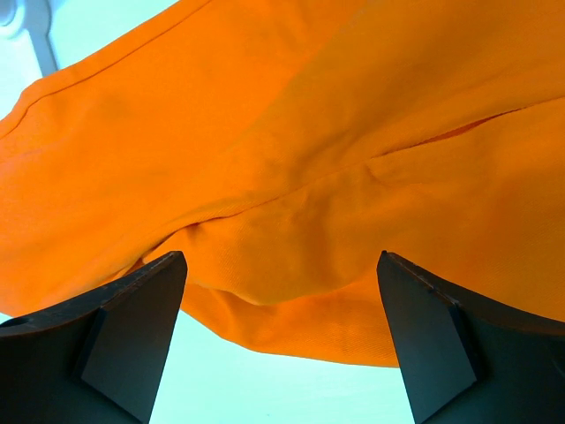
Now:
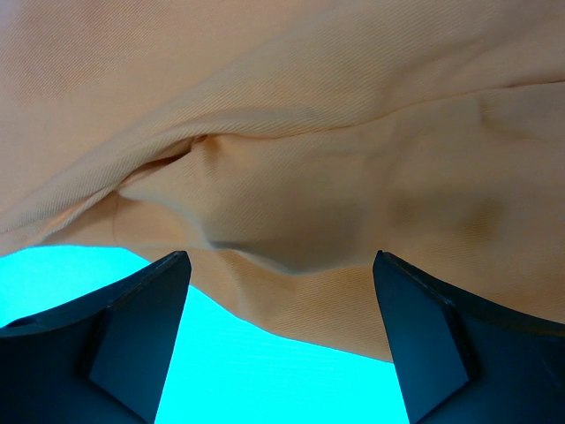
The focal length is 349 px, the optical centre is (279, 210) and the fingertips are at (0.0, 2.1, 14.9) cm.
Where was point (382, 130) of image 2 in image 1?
[300, 197]
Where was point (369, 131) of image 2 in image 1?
[290, 199]
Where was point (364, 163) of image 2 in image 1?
[292, 221]
